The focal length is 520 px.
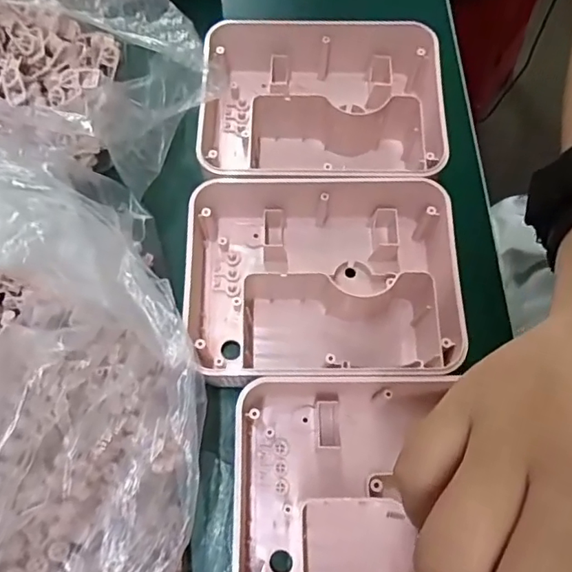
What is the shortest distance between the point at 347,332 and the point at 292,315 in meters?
0.03

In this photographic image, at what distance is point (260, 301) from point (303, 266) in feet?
0.10

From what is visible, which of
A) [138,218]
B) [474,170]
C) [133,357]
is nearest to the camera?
[133,357]

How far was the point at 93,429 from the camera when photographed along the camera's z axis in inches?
8.72

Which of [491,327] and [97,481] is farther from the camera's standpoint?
[491,327]

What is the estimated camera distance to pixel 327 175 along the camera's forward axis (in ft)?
0.86

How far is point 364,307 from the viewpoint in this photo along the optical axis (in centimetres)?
27.4

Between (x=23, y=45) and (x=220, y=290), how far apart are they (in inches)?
7.00

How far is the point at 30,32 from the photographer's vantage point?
28.8 cm

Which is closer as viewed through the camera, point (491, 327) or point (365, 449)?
point (365, 449)

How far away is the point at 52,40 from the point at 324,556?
30.6 centimetres

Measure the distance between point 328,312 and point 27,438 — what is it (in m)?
0.15

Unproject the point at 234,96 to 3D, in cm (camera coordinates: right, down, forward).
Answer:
(-3.2, -11.5, 31.7)

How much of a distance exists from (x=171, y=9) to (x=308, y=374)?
0.21m

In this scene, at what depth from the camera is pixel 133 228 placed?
0.27m

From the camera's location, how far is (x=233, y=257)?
281 millimetres

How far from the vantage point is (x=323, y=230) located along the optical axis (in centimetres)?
29.0

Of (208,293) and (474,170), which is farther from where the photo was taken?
(474,170)

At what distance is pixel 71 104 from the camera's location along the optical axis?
0.936ft

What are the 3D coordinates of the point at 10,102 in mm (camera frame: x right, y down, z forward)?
(-148, -99, 277)

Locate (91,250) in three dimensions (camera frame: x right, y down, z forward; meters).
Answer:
(-0.081, -0.015, 0.213)

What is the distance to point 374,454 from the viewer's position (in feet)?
0.82

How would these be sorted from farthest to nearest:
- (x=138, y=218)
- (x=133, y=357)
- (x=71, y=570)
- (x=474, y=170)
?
(x=474, y=170)
(x=138, y=218)
(x=133, y=357)
(x=71, y=570)
